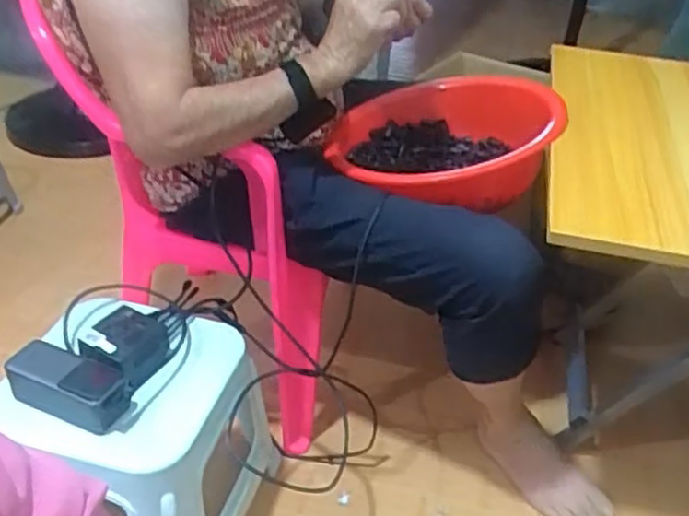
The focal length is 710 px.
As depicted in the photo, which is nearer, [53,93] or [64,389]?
[64,389]

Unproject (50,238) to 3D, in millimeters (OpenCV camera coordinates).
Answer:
(-654, -44, 1574)

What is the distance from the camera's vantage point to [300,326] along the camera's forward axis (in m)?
1.020

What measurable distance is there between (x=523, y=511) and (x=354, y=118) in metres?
0.651

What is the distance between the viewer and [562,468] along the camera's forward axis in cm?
104.2

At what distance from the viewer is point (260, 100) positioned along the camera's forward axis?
83.8cm

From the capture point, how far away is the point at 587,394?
1.285 metres

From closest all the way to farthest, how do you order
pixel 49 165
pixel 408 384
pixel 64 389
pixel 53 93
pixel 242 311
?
pixel 64 389 → pixel 242 311 → pixel 408 384 → pixel 49 165 → pixel 53 93

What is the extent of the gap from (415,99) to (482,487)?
616mm

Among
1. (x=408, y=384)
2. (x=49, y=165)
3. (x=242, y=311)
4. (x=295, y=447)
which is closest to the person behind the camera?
(x=242, y=311)

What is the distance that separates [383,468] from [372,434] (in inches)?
2.77

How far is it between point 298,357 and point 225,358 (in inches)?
4.27

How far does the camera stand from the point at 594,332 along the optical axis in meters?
1.373

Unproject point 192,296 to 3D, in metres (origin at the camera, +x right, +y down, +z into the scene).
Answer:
(-0.220, 0.055, 1.028)

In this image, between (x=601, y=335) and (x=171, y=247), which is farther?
(x=601, y=335)

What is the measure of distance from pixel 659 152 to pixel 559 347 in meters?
0.561

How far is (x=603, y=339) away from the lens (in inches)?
53.30

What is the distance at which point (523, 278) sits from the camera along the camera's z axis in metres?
0.765

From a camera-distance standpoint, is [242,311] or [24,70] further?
[24,70]

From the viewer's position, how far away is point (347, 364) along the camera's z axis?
1.273m

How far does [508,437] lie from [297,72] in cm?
62.0

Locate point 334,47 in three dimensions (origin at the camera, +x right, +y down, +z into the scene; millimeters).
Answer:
(-12, -253, 853)

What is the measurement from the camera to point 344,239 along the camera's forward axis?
33.96 inches
